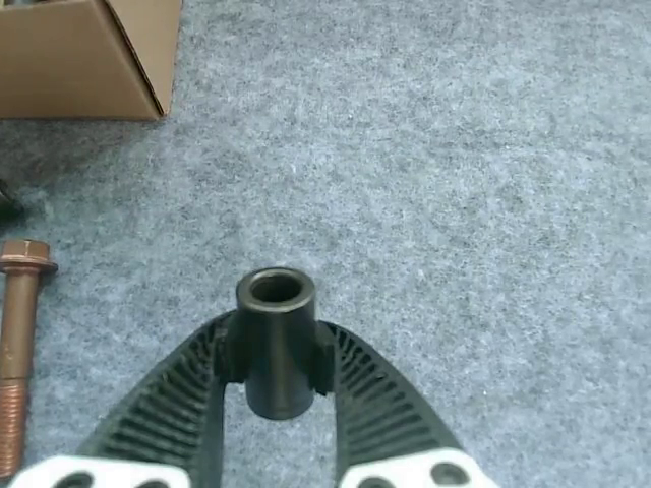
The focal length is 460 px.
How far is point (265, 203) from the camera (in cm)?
17.5
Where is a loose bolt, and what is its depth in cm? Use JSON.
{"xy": [18, 346], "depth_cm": 14.7}
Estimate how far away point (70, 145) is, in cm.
18.1
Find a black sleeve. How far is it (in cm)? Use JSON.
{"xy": [276, 336], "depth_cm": 10.4}
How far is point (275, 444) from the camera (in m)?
0.15
